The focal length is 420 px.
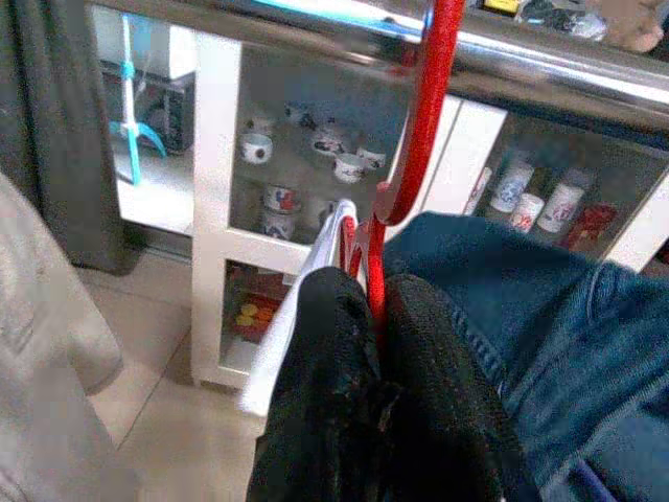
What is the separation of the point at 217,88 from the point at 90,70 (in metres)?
0.480

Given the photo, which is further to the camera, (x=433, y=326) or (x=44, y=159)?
(x=44, y=159)

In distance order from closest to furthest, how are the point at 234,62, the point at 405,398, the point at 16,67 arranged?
the point at 405,398
the point at 234,62
the point at 16,67

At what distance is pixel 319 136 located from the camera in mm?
676

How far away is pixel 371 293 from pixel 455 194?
607 mm

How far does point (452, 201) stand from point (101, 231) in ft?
2.876

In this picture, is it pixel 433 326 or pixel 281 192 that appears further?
pixel 281 192

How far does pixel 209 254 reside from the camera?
0.743m

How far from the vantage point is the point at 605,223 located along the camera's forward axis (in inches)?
26.96

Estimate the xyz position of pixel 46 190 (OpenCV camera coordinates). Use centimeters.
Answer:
(-66.3, -13.1, 95.6)

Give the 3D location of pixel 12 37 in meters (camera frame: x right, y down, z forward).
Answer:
(-0.621, -0.405, 0.806)

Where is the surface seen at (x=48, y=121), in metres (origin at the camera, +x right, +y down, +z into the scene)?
(-0.603, -0.265, 0.877)

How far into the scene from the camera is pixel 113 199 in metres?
1.071

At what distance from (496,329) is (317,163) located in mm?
577

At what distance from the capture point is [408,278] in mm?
87

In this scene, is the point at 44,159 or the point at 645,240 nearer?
the point at 645,240

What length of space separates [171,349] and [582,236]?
3.094ft

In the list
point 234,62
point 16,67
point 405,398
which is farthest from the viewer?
point 16,67

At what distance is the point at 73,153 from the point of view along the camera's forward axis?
36.14 inches

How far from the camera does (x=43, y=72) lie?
82.8 centimetres

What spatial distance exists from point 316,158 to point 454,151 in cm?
22.1

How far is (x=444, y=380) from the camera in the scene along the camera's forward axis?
6.3 cm

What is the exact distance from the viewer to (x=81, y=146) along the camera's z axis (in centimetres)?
92.0
